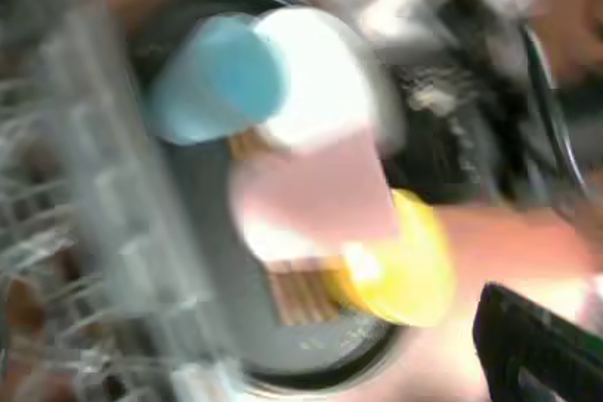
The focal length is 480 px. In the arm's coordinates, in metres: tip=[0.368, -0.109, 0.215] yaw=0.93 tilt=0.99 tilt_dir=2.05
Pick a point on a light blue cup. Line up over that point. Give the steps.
Light blue cup: pixel (219, 87)
Going straight down, the gripper lands at: (20, 327)
Offset right in the picture ≈ 0.080 m
Offset up in the picture ≈ 0.144 m
Picture right, in the arm's axes = (cos(yaw), sin(yaw)) = (cos(0.93), sin(0.93)) = (0.598, 0.802)
Picture up, in the arm's axes = (-sin(yaw), cos(yaw)) = (-0.802, 0.598)
Move = offset right × picture right + offset up × picture up = 0.080 × (0.598, 0.802) + 0.144 × (-0.802, 0.598) = (-0.068, 0.150) m
Goal = tip + move = (0.368, -0.109) + (-0.068, 0.150) = (0.300, 0.041) m
Length of the move = √((-0.068)² + 0.150²) = 0.165 m
Already lined up (within 0.02 m)? 0.165 ≥ 0.02, so no
